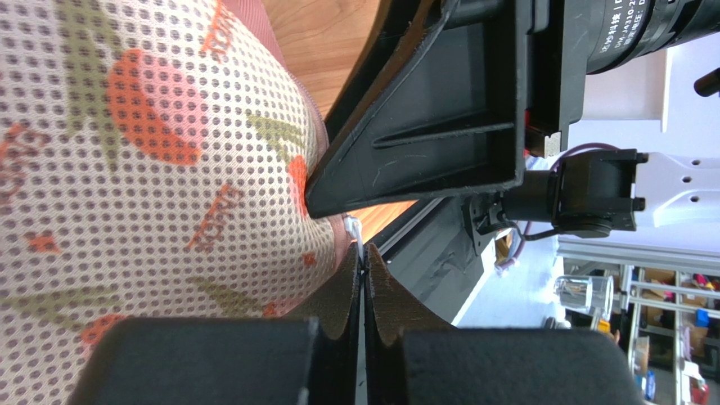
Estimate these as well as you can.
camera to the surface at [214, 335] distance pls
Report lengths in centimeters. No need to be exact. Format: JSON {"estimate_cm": 3}
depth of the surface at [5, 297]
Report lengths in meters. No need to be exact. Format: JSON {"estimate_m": 0.09}
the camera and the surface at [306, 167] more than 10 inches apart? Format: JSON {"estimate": false}
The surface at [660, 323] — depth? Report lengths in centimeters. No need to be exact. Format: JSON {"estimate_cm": 401}
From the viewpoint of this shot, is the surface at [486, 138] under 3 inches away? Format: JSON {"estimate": false}
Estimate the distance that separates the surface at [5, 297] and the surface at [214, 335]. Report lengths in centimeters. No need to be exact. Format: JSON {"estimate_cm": 9}
